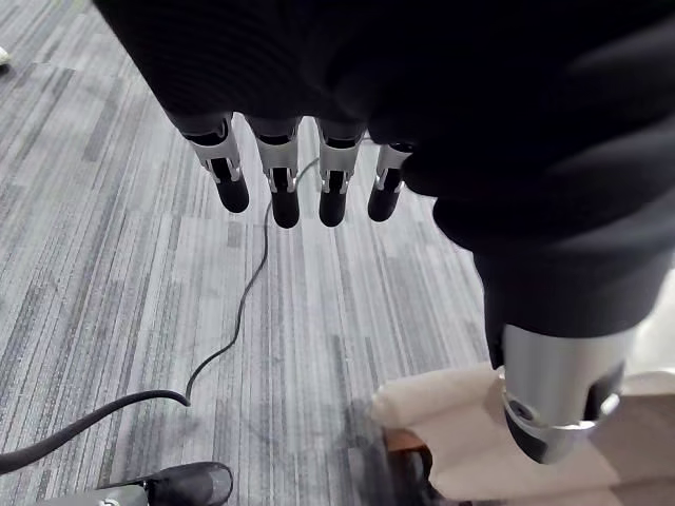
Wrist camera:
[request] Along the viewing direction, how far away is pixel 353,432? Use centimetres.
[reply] In camera coordinates, pixel 353,432 has a depth of 60.4 cm.
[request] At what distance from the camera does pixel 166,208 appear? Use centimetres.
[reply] The distance between the lens and pixel 166,208 is 73.6 cm.
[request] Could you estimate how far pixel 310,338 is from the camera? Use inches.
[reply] The distance between the lens and pixel 310,338 is 26.8 in.
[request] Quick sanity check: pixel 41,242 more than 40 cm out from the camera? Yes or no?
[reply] yes
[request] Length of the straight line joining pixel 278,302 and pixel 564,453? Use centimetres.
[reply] Pixel 278,302 and pixel 564,453 sit about 65.1 cm from each other.
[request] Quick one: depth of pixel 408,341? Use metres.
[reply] Along the camera's viewing axis, pixel 408,341 is 0.744 m out.
